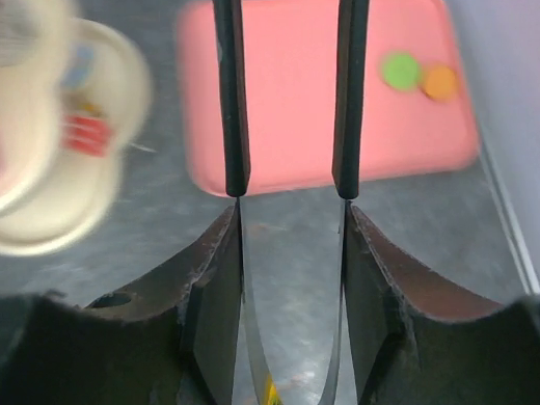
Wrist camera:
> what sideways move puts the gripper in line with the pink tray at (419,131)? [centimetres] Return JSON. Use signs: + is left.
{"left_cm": -13.1}
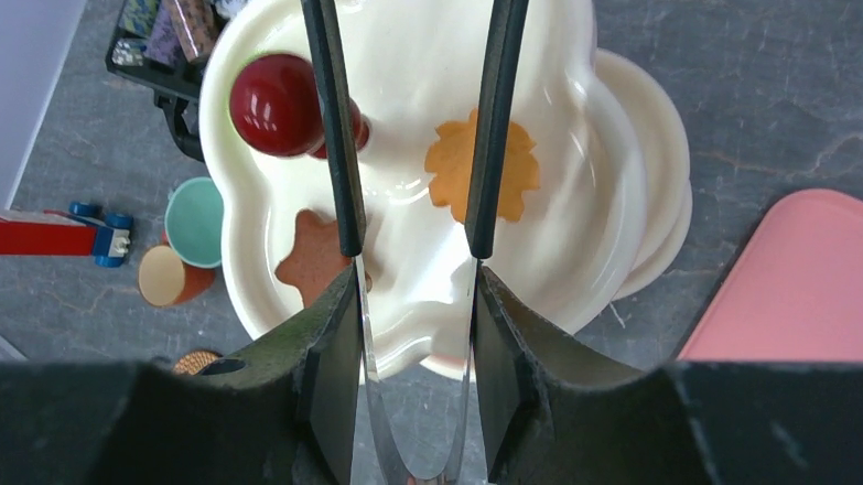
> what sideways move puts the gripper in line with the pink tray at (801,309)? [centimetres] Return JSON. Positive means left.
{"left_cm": -27.5}
